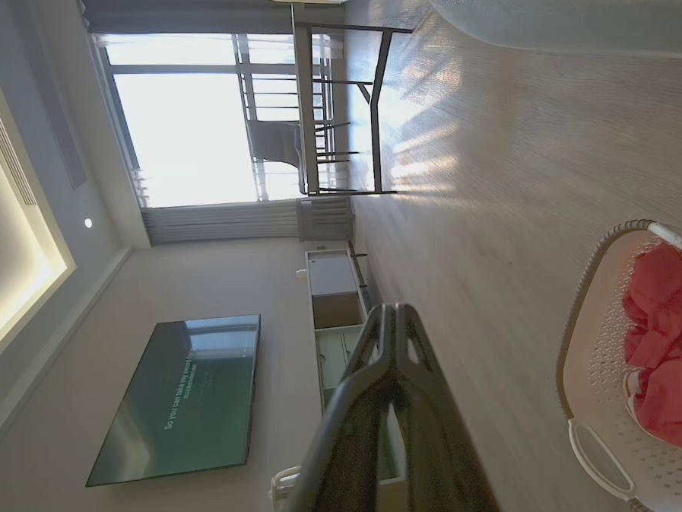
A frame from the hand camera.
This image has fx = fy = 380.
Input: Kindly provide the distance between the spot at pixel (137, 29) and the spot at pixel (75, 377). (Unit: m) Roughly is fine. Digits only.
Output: 2.88
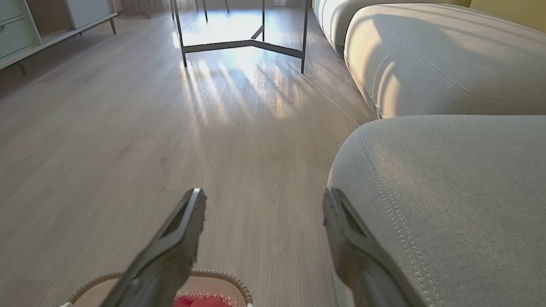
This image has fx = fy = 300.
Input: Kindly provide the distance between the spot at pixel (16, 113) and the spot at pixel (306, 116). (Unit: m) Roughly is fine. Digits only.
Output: 1.33
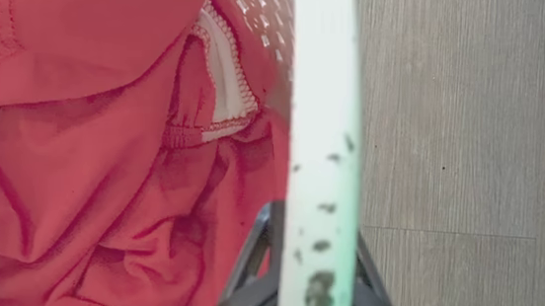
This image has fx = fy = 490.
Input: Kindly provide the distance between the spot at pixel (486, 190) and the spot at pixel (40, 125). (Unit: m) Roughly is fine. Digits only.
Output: 0.36
